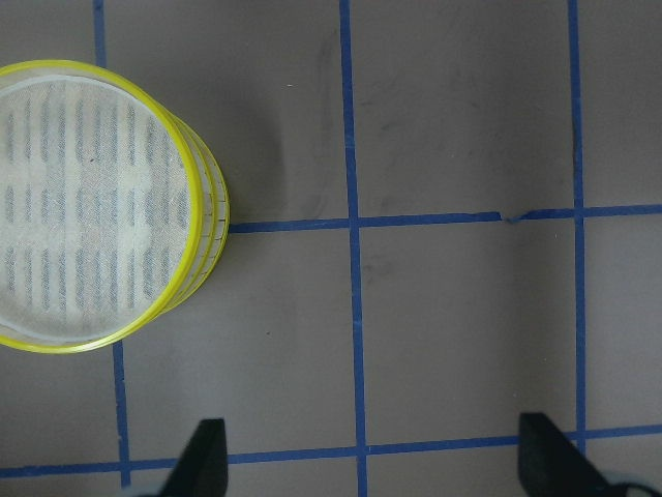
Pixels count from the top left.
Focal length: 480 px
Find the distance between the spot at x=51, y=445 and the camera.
I'd say 48.6 centimetres.
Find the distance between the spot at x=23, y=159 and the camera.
I'd say 38.6 centimetres.
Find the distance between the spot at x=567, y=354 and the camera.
I'd say 51.0 centimetres.
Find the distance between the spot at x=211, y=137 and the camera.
I'd say 47.8 centimetres.
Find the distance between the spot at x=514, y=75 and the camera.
I'd say 49.1 centimetres.
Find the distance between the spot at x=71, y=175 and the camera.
I'd say 39.0 centimetres.
